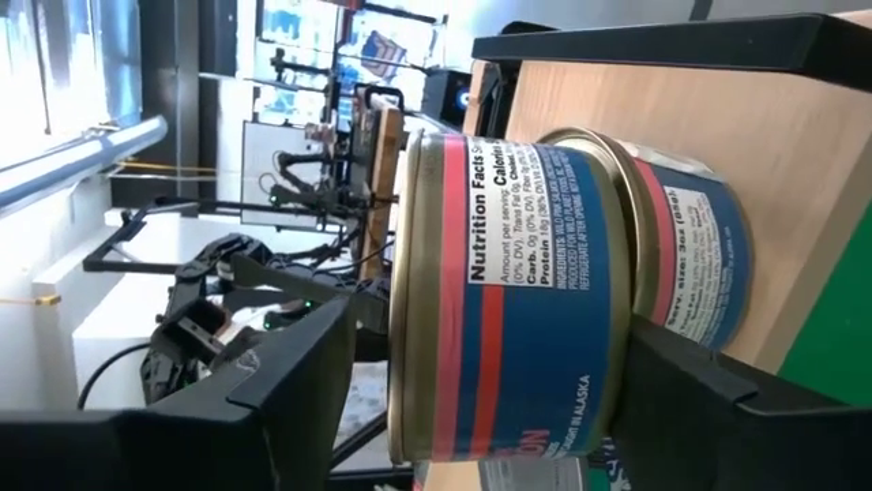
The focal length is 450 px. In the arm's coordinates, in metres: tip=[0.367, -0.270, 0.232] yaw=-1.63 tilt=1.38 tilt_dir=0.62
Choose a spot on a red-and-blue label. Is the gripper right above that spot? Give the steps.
Red-and-blue label: at (504, 285)
Where the gripper would land: (725, 343)
Offset right in the picture ≈ 0.026 m (measured parallel to the ground, though from here the point appears left of the landing spot)
Offset up in the picture ≈ -0.002 m
Picture right, in the arm's axes = (cos(yaw), sin(yaw)) = (cos(-1.63), sin(-1.63)) = (-0.059, -0.998)
Picture up, in the arm's axes = (-sin(yaw), cos(yaw)) = (0.998, -0.059)
Move = offset right × picture right + offset up × picture up = 0.026 × (-0.059, -0.998) + (-0.002) × (0.998, -0.059) = (-0.004, -0.026) m
Target = tip + move = (0.367, -0.270) + (-0.004, -0.026) = (0.363, -0.296) m
Distance to move = √((-0.004)² + (-0.026)²) = 0.026 m
Lined up (within 0.02 m)? 0.026 ≥ 0.02, so no
